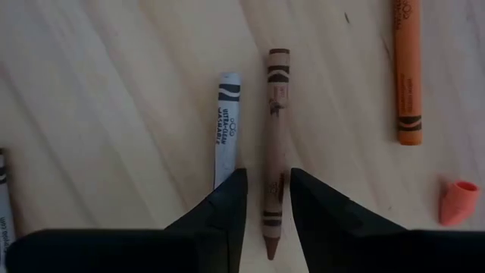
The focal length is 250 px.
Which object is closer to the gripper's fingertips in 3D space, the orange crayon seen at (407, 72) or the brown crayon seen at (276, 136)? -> brown crayon
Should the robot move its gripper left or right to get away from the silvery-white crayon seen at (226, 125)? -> right
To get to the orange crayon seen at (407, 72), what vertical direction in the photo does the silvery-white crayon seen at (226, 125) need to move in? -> up
